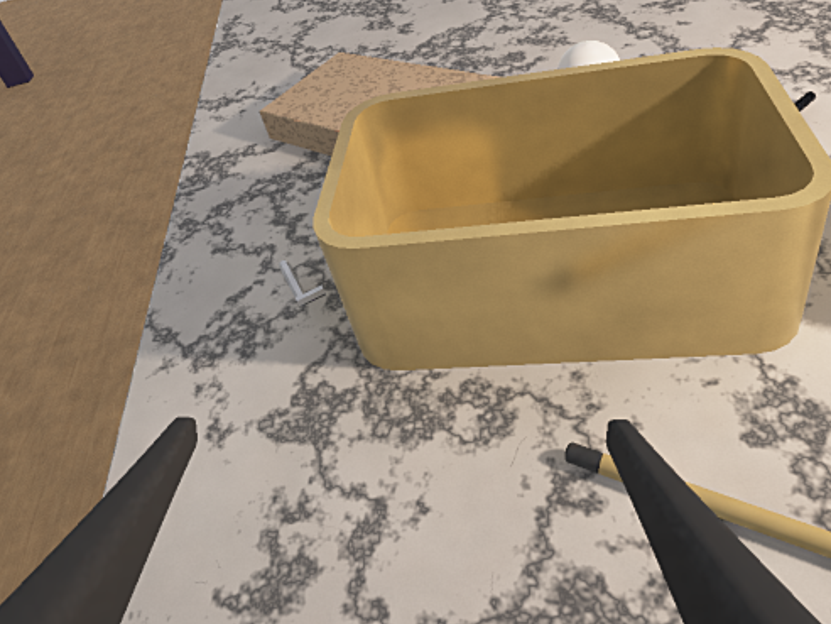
**How far is the fingertip position from the bin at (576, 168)? I need it in mm. Reply in plain English.**
257 millimeters.

**Closer to the jaws, the pen or is it the hex key? Reply in plain English.**
Nearer: the pen

**Determine which is closer to the fingertips between the spot at (784, 381) and the spot at (291, 520). Reply in plain English.**
closer: the spot at (291, 520)

**How far does the camera sit from the spot at (632, 262)? I need it in mm. Reply in plain English.**
The camera is 248 millimeters from the spot at (632, 262).

**Determine the left-right offset of the spot at (632, 262) from the fingertips. I need it in mm. Reply in plain English.**
Maybe 86 millimeters right.

